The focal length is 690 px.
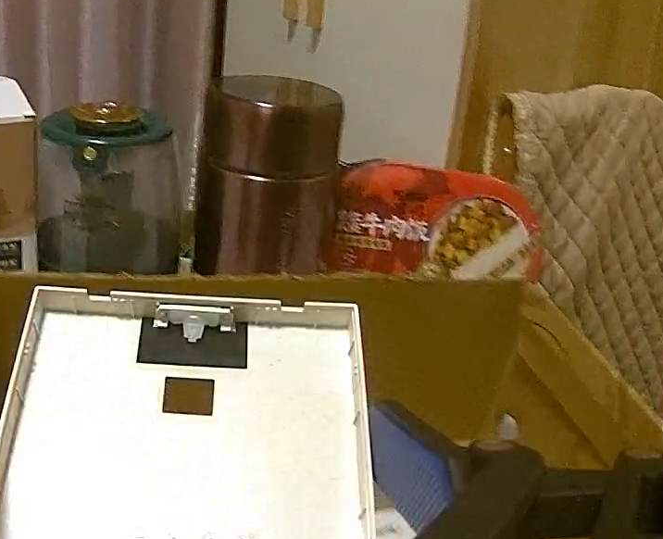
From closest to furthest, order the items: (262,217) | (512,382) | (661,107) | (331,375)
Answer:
(331,375) → (512,382) → (262,217) → (661,107)

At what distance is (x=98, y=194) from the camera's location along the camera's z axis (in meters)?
0.471

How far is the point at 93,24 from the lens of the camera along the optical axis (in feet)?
4.006

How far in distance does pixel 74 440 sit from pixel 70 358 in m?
0.023

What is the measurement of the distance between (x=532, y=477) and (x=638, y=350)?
0.892 metres

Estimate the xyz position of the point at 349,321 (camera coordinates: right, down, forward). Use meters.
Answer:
(0.005, 0.013, 0.177)

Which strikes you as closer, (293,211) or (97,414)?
(97,414)

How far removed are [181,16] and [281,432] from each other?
4.366 ft

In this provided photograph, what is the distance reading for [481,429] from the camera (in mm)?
466

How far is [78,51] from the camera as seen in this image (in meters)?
1.236

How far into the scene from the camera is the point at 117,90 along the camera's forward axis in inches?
52.19

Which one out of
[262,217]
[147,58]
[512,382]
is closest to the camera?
[512,382]

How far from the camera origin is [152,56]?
1373mm

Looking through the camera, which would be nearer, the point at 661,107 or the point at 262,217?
the point at 262,217

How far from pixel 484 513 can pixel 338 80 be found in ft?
2.937

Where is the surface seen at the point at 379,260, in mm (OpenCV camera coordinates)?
(42, -8, 608)

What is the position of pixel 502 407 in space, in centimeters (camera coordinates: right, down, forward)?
(11.6, 9.1, 44.3)

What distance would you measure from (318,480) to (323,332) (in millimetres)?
41

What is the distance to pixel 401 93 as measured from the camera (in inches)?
31.24

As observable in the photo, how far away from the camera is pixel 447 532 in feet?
0.263

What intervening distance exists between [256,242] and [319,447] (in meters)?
0.386

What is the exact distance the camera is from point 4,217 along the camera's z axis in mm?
432
